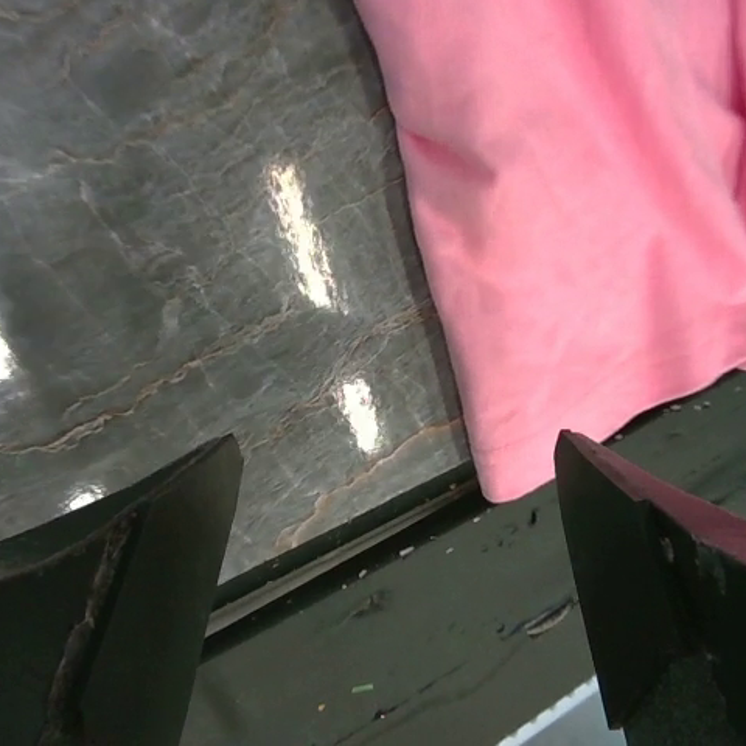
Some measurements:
For alignment with the pink hem near (639, 407), what lateral step should the arm take? Roughly is fine. Write numbers in words.

Right: nine centimetres.

Robot, how far forward along the approach axis is the pink hem near (639, 407) from your fingertips? Roughly is fine. Write numbers in words.

Six centimetres.

